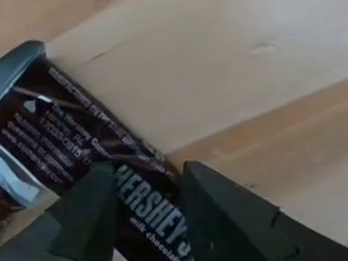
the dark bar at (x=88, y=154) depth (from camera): 10.4 cm.
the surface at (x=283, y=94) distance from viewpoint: 10.7 cm.
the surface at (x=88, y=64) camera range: 10.6 cm.
